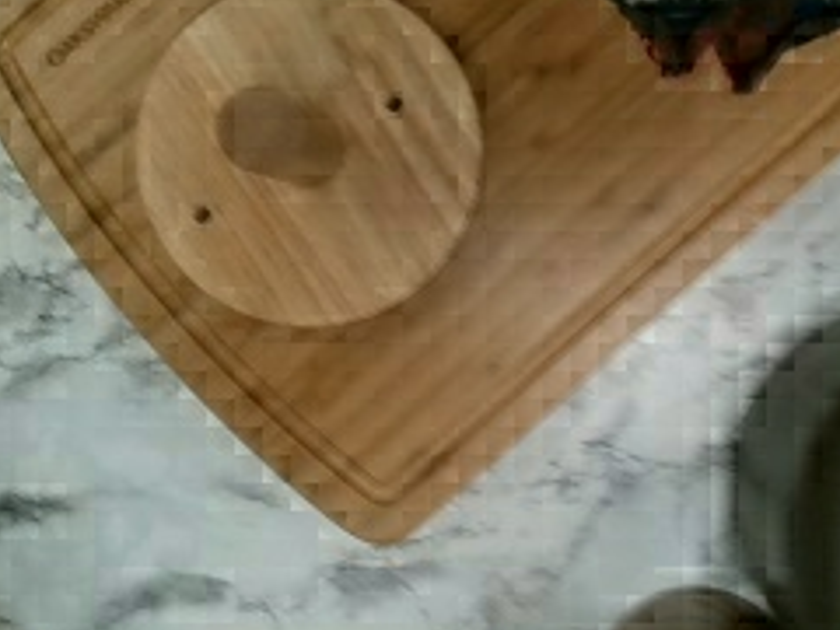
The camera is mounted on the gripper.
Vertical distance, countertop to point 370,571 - 0.0 centimetres
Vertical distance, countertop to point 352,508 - 1.6 centimetres
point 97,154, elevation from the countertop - 2.1 centimetres
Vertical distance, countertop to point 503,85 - 2.1 centimetres
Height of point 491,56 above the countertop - 2.1 centimetres
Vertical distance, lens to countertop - 47.5 centimetres
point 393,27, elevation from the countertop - 4.6 centimetres
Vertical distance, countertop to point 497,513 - 0.0 centimetres
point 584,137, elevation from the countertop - 2.0 centimetres
